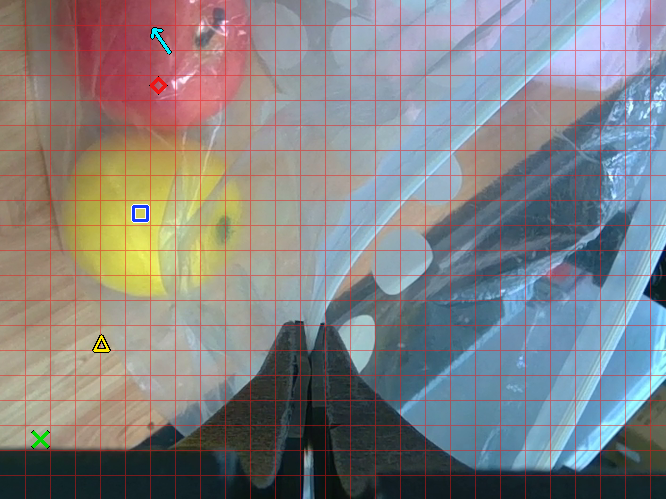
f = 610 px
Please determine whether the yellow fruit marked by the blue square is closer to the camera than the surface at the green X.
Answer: Yes
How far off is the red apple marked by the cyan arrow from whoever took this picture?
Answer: Its depth is about 239 mm.
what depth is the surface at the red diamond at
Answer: It's 246 mm away.
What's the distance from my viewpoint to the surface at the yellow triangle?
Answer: Depth: 343 mm.
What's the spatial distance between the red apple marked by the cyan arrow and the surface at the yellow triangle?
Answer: ~185 mm
